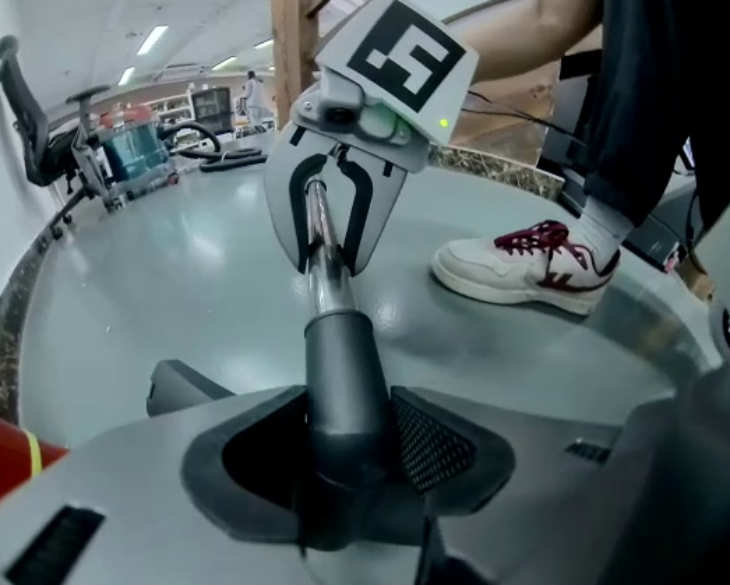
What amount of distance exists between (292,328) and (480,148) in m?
0.975

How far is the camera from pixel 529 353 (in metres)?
0.223

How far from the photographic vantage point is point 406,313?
0.855 feet

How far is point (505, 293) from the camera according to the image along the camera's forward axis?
265 mm

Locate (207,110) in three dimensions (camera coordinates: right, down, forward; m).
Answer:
(-1.906, -2.261, 1.673)

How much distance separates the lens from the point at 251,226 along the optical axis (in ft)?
1.306

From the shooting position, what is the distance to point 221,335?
0.216 meters

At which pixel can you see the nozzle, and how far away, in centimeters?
(345,367), 9.7 centimeters

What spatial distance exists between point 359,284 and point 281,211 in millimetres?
165

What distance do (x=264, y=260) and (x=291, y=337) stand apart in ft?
0.530

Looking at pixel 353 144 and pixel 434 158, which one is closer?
pixel 353 144

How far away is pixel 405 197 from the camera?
1.764ft

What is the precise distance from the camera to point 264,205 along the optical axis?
1.557 feet

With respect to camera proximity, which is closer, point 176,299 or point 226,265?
point 176,299

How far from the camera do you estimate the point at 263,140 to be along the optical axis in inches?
64.52

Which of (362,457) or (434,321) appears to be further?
(434,321)

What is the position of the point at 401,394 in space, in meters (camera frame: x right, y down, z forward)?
(0.017, 0.047, 0.091)

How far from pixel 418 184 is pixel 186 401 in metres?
0.729
